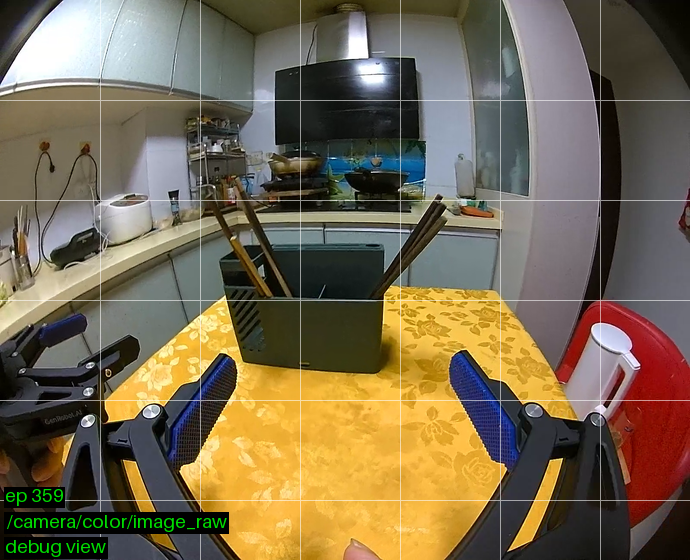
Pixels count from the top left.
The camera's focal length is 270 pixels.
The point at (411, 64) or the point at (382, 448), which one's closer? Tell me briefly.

The point at (382, 448) is closest.

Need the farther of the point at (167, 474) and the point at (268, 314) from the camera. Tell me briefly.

The point at (268, 314) is further.

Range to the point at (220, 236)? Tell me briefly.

Its depth is about 42.7 in.

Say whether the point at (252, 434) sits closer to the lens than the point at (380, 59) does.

yes

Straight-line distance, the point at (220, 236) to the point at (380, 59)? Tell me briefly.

They're about 50.9 in apart.

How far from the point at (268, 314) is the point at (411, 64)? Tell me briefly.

I get 60.3 in.

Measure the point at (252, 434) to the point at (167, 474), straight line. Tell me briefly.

approx 9.9 in

